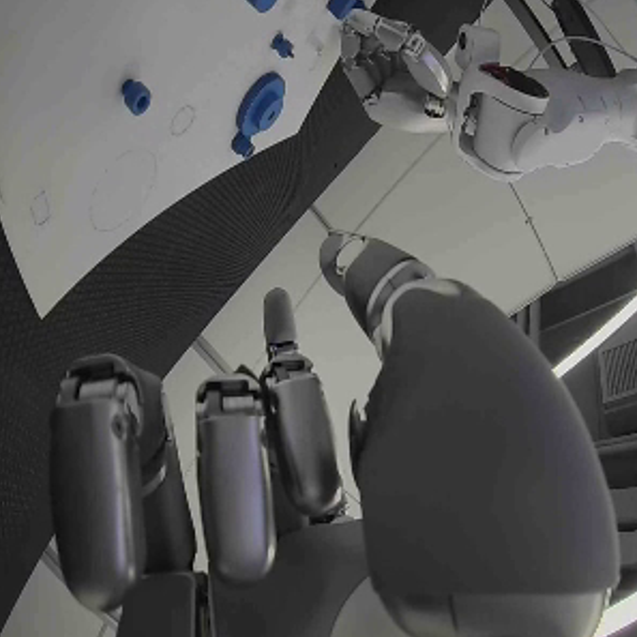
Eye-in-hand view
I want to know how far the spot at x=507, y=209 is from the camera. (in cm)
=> 110.0 cm
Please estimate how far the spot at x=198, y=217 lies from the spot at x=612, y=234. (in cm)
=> 170.2 cm
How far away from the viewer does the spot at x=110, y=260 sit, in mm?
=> 266 mm
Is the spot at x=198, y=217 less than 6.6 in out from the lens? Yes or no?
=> no
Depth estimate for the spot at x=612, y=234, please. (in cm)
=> 93.3 cm
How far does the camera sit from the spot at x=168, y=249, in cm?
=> 38.6 cm
